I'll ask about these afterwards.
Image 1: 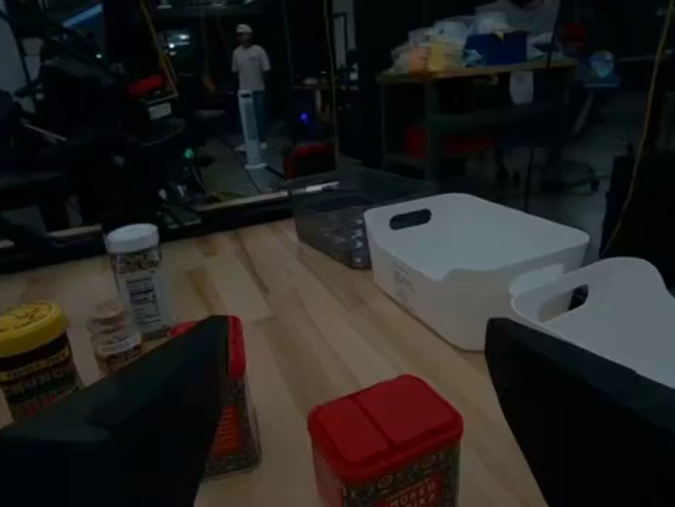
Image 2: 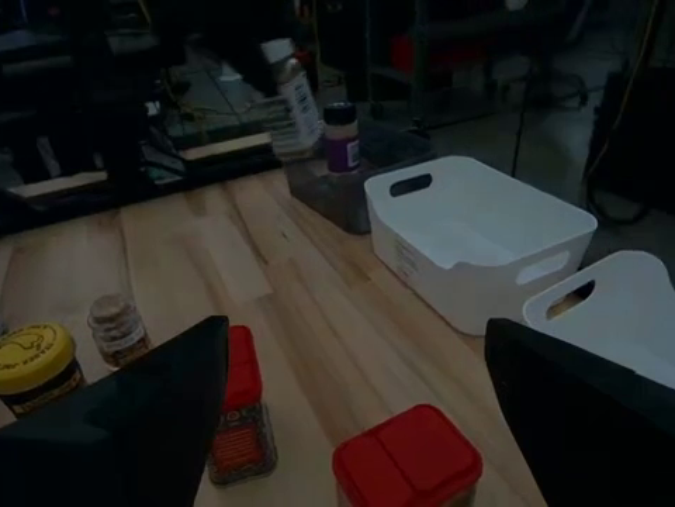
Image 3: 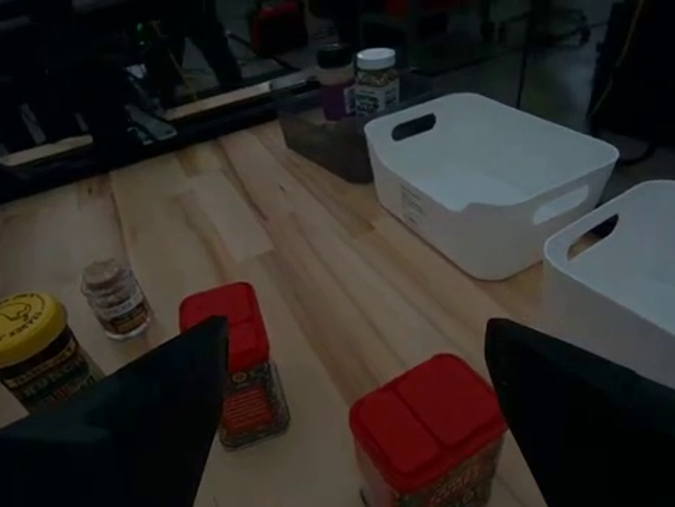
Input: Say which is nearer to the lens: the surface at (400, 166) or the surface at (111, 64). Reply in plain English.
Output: Of the surface at (400, 166) and the surface at (111, 64), the lower depth value goes to the surface at (400, 166).
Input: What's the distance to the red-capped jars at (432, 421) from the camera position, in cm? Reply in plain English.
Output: The camera sees the red-capped jars at (432, 421) at a depth of 20.0 cm.
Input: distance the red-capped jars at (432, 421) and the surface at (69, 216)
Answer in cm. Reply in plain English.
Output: The 3D distance between the red-capped jars at (432, 421) and the surface at (69, 216) comes to 51.5 cm.
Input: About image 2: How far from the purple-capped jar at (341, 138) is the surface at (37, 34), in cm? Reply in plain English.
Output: Measured point to point, the surface at (37, 34) and the purple-capped jar at (341, 138) are 87.0 cm apart.
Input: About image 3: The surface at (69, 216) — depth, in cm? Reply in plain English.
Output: The camera sees the surface at (69, 216) at a depth of 54.2 cm.
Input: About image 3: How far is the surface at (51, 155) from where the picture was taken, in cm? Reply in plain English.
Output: The surface at (51, 155) sits 64.9 cm from the camera.
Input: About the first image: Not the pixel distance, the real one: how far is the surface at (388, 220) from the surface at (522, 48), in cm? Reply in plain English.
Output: A straight line from the surface at (388, 220) to the surface at (522, 48) would be 313.5 cm long.
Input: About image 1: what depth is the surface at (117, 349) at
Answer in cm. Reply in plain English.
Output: The surface at (117, 349) has a depth from the camera of 37.5 cm.
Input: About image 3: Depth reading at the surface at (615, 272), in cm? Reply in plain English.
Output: From the lens, the surface at (615, 272) is about 34.5 cm away.
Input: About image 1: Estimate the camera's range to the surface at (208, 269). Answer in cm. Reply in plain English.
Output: Judging by eye, the surface at (208, 269) is 59.5 cm from the camera.
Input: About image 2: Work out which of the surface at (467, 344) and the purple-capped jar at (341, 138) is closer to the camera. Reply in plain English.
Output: Out of the surface at (467, 344) and the purple-capped jar at (341, 138), closest to the camera is the surface at (467, 344).
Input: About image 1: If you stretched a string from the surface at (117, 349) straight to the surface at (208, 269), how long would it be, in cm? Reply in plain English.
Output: As the crow flies, the surface at (117, 349) to the surface at (208, 269) is 22.9 cm.
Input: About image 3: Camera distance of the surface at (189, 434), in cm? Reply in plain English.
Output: In camera coordinates, the surface at (189, 434) has a depth of 8.1 cm.
